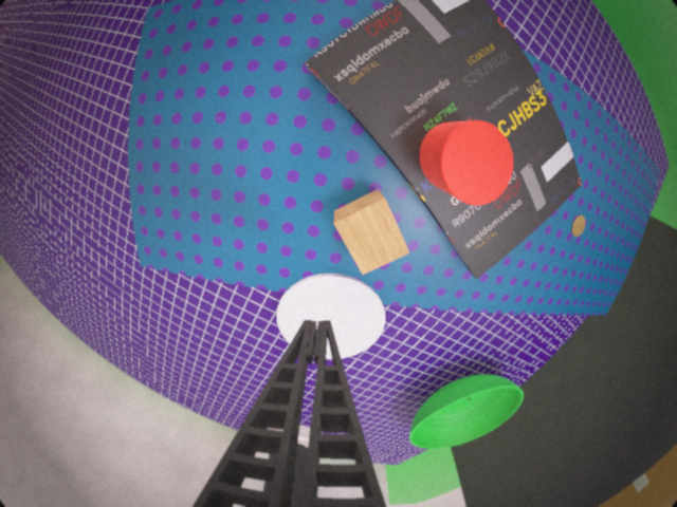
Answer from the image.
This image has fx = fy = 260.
Q: Can you tell if the coaster at (336,304) is more than 50cm away from the camera? Return a boolean.
A: False
Q: I want to know how far the book at (451,80) is from the camera. (Unit: cm) Just the number.
A: 11.6
Q: Please report the distance between the lens and the coin at (578,225). (Unit: cm) Just the number.
A: 17.0
Q: In this picture, how far from the camera is the block at (370,231), in cm? Just the number.
A: 14.9
Q: How far away does the surface at (181,115) sit from the point where this was shot, in cm? Just the number.
A: 13.8
Q: How far from the camera would you say the surface at (514,307) is, in cm? Just the number.
A: 20.9
